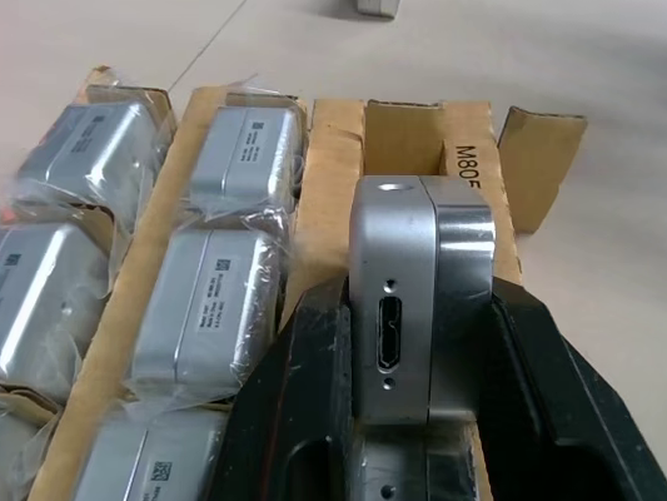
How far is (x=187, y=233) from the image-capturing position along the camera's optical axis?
4.73 inches

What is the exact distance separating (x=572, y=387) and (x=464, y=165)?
98 millimetres

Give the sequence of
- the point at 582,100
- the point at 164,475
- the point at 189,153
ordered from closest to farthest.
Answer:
the point at 164,475 → the point at 189,153 → the point at 582,100

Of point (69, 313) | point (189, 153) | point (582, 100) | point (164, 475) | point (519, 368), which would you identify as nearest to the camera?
point (519, 368)

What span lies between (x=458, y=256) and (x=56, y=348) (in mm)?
89

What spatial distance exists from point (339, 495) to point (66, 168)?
4.45 inches

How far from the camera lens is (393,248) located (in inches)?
3.02

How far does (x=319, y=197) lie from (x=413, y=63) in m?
0.14

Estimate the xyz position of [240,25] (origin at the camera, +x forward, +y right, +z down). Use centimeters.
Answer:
(27.2, -5.0, -12.2)

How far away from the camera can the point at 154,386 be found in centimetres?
9.8

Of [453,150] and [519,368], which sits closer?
[519,368]

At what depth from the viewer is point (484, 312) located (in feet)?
0.26

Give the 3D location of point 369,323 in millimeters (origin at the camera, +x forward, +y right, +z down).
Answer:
(80, 6, 12)

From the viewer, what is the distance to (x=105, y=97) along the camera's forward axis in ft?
0.52

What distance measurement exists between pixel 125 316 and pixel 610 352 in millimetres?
140

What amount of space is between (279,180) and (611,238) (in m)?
0.13

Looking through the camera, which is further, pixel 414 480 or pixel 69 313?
pixel 69 313

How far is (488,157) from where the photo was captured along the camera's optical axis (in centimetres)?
15.0

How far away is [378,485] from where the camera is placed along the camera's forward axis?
85mm

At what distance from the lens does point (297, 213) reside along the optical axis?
13.8 cm

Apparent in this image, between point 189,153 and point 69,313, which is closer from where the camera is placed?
point 69,313

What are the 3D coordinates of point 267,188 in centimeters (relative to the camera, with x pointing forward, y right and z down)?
(12.9, -1.7, -1.6)

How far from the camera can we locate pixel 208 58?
0.25 meters
